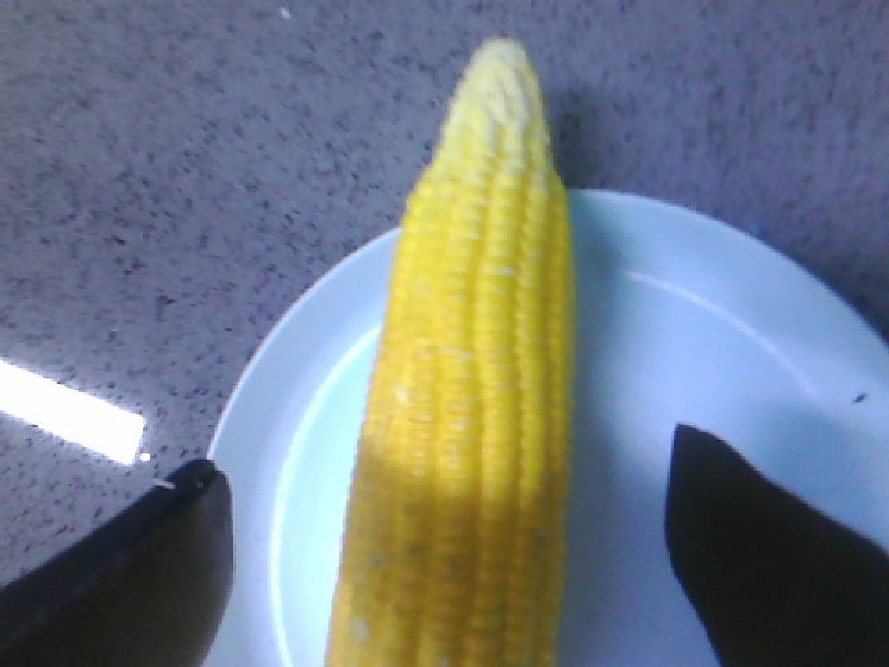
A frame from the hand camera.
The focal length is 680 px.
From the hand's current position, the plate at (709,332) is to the right.
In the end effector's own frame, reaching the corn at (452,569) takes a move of 1 millimeter left, 18 millimeters down and 5 millimeters forward.
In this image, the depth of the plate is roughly 166 millimeters.
